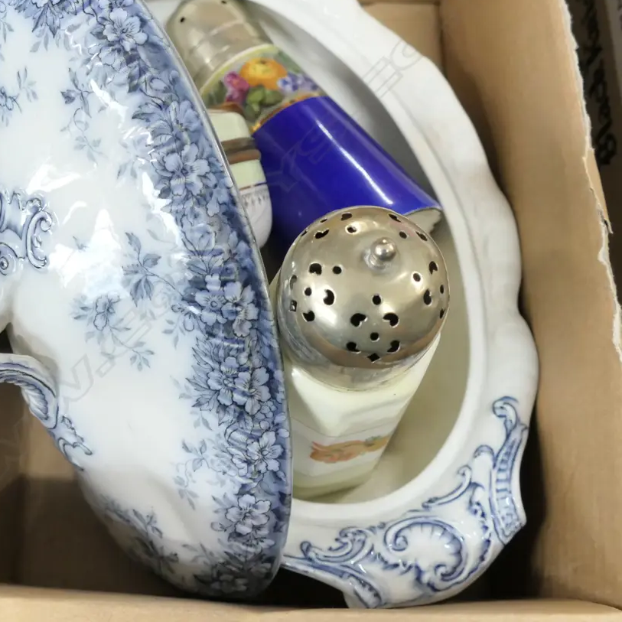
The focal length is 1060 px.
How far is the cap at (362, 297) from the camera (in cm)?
33.7
